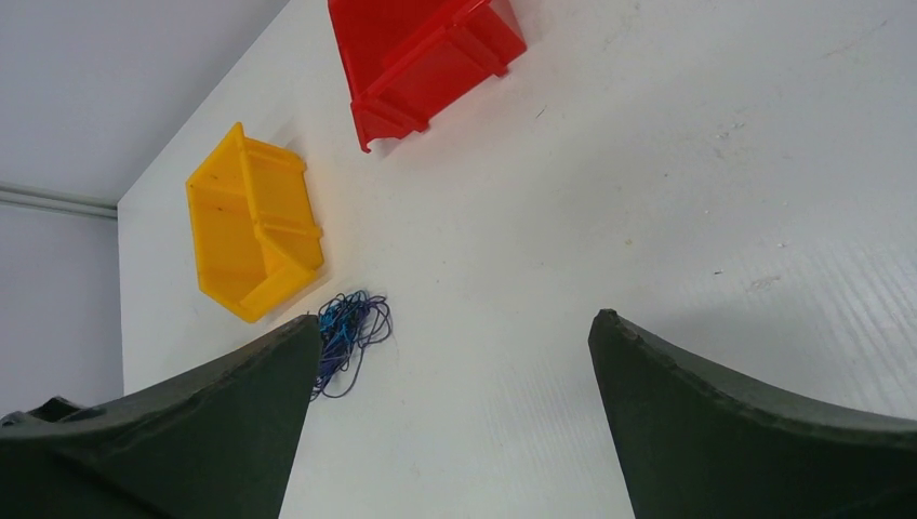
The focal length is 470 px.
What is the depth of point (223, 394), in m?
0.087
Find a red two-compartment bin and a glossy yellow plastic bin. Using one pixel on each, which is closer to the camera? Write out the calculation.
Red two-compartment bin: pixel (425, 48), depth ≈ 33.7 cm
Glossy yellow plastic bin: pixel (237, 213), depth ≈ 55.8 cm
Compare the depths: 33.7 < 55.8
Answer: red two-compartment bin
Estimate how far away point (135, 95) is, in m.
0.703
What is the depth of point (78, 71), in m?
0.645
